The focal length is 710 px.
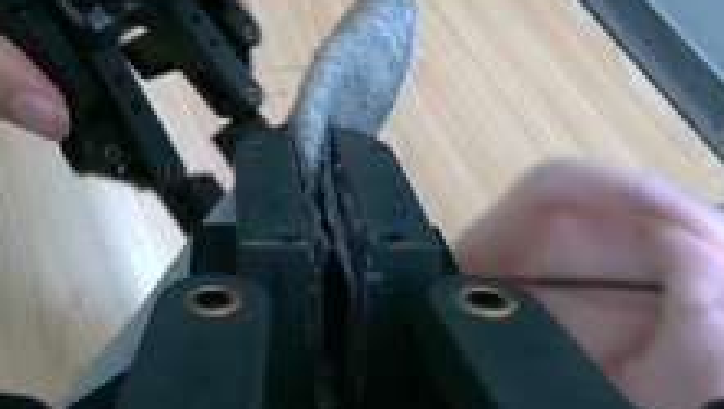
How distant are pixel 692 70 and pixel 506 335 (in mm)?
1662

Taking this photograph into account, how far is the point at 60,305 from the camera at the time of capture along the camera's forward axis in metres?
0.35

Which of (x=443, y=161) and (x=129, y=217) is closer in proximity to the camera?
(x=129, y=217)

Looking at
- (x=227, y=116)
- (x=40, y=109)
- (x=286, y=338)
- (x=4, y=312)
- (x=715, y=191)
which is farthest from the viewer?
(x=715, y=191)

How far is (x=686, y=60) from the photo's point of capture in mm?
1569

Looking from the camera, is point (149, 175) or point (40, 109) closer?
point (40, 109)

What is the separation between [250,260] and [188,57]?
16.9 cm

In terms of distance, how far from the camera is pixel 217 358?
0.203 feet

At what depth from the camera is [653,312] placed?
0.25 metres

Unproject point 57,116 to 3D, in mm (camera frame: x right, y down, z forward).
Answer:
(-87, -25, 193)

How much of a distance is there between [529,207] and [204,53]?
5.33 inches

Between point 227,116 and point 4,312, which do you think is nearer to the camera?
point 227,116

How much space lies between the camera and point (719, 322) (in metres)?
0.21

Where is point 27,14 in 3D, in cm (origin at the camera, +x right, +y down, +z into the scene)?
(-9.3, -5.3, 18.3)

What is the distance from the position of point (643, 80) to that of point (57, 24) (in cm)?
50.2

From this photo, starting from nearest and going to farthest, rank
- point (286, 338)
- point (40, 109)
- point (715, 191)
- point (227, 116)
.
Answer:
1. point (286, 338)
2. point (40, 109)
3. point (227, 116)
4. point (715, 191)

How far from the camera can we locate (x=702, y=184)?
541mm

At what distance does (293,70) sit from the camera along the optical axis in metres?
0.48

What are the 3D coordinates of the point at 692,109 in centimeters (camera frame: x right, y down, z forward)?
(65.8, -19.7, 154.4)

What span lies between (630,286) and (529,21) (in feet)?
1.25

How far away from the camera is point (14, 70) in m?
0.19

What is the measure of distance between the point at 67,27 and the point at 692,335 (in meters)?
0.20

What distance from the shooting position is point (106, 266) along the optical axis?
366 mm
